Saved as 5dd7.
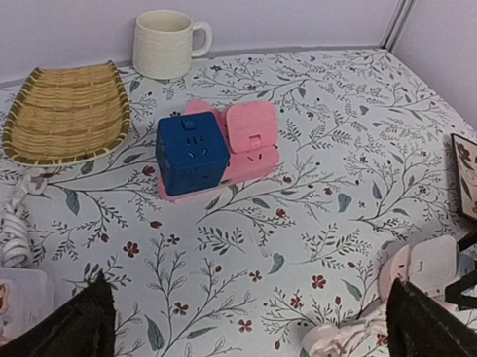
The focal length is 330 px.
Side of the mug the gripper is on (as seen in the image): right
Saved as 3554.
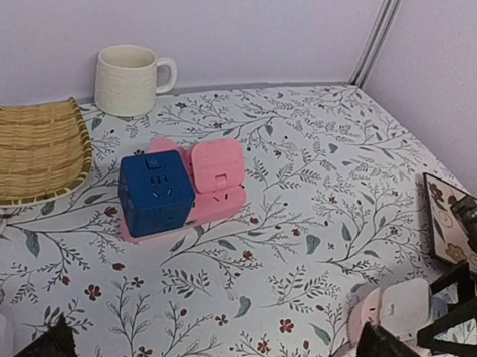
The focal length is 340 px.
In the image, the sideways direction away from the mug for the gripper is right.
